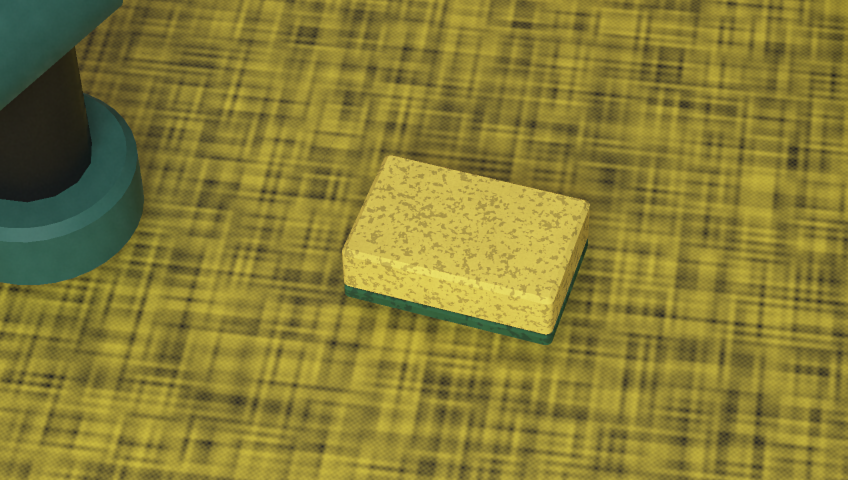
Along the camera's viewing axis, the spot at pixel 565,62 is 1.081 meters out.
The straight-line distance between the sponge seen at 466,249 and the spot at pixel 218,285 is 0.106 meters.
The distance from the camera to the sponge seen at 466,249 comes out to 0.973 meters.
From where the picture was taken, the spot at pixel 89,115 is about 1.016 meters away.
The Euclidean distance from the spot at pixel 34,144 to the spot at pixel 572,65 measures 0.252 meters.
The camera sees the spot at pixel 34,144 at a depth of 0.962 meters.
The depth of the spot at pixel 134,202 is 1.006 meters.
